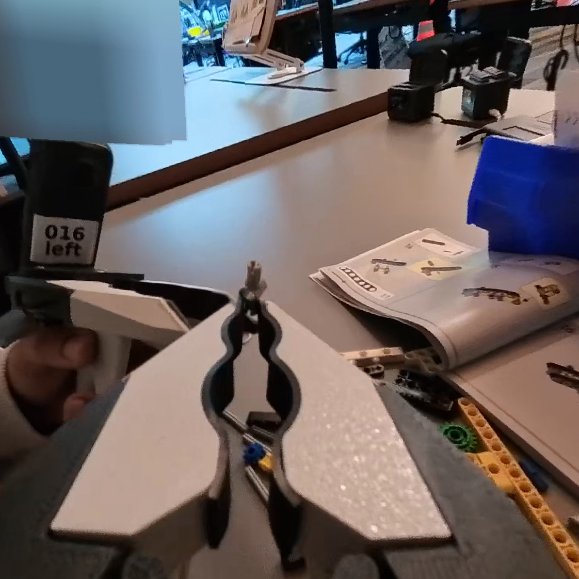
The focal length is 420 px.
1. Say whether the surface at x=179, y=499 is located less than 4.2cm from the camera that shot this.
no
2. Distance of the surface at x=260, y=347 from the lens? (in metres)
0.129m
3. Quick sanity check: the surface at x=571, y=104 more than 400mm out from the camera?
no
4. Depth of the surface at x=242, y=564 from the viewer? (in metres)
0.190m
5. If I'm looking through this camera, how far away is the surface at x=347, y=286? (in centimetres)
36.4cm
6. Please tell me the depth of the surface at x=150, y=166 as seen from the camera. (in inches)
29.2in
